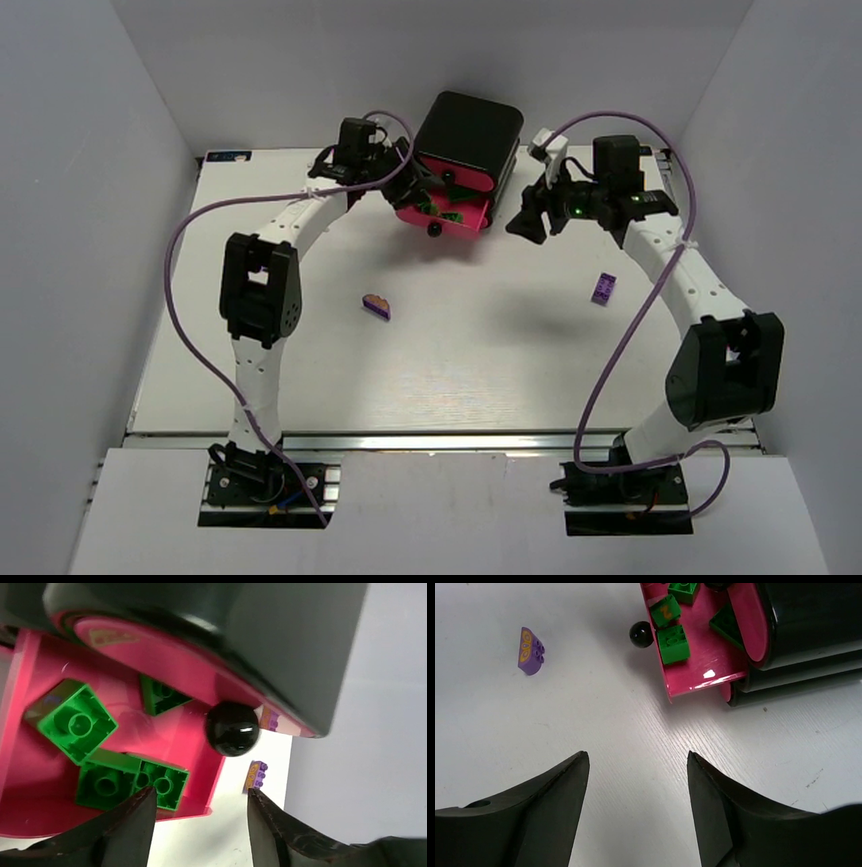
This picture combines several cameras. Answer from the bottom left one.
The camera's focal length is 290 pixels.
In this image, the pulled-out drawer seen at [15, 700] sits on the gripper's left.
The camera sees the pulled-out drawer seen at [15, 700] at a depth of 4.4 inches.
